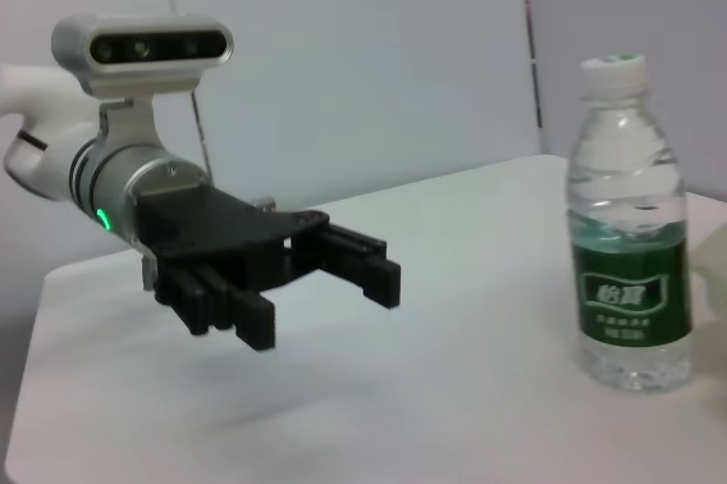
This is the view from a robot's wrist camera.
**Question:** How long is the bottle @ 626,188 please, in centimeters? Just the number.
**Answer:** 18.1

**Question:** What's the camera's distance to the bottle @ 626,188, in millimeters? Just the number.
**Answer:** 399

